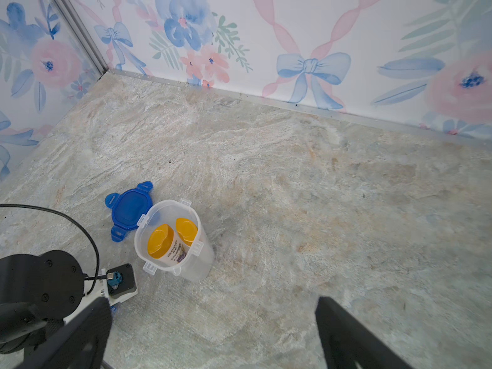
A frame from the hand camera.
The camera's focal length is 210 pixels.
Which of the short yellow-capped bottle seen at (162, 241) or the blue lid seen at (127, 212) is nearest the gripper's fingertips?
the short yellow-capped bottle
Under 15 cm from my fingertips to the slim yellow-capped tube seen at (187, 229)?
no
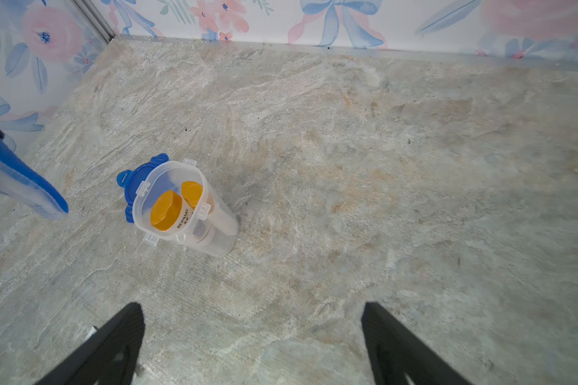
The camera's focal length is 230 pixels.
Under 30 cm from my fingertips to the short yellow-capped white bottle seen at (166, 210)?
yes
